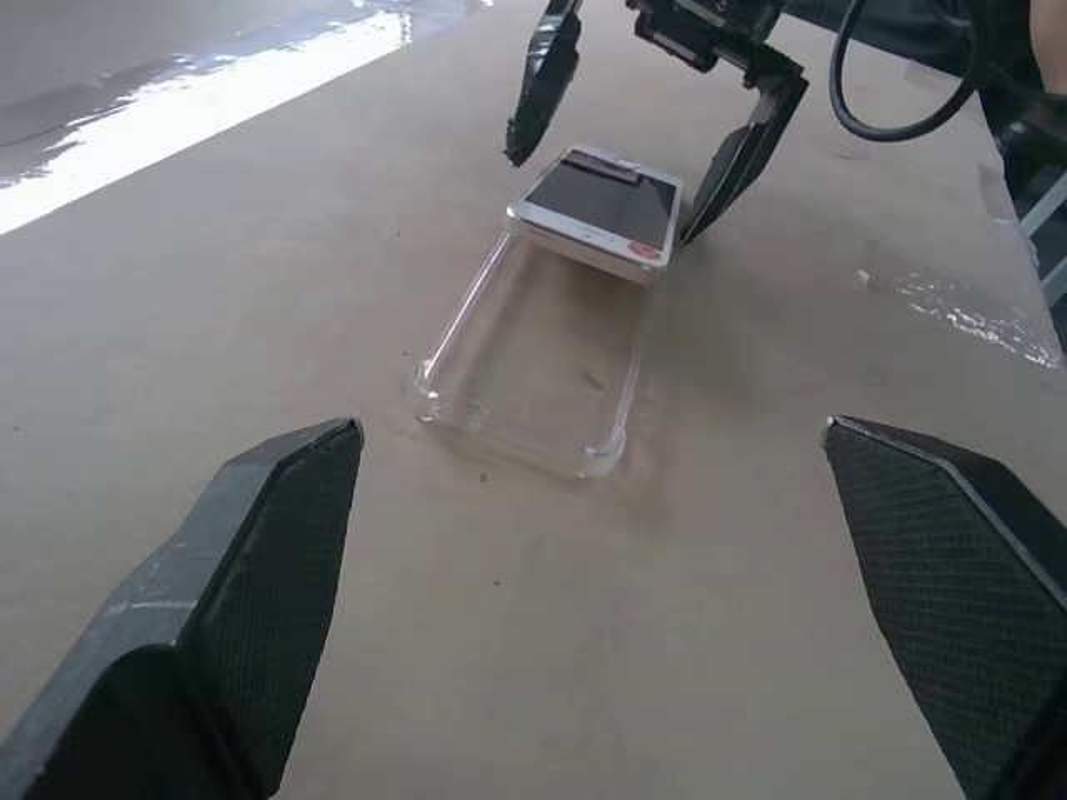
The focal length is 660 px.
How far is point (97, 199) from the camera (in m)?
0.203
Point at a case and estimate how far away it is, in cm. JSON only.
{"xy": [534, 360], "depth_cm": 19.8}
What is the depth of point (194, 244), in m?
0.196
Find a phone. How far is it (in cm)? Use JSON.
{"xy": [597, 204], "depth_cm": 22.9}
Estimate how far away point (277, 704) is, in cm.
6.8
